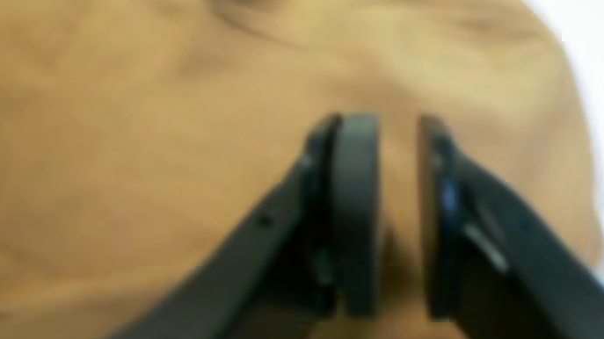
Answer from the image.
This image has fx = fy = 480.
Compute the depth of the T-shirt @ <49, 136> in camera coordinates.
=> 247 millimetres.
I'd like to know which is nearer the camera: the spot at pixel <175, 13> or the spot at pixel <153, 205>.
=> The spot at pixel <153, 205>.
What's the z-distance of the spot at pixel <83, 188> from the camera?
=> 230 millimetres.
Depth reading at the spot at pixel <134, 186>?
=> 225 millimetres.
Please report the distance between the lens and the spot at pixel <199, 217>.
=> 214 millimetres.
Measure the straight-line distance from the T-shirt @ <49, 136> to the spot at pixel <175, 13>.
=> 83 millimetres.
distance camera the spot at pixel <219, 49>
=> 244 millimetres.
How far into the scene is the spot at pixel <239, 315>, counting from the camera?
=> 66 millimetres.
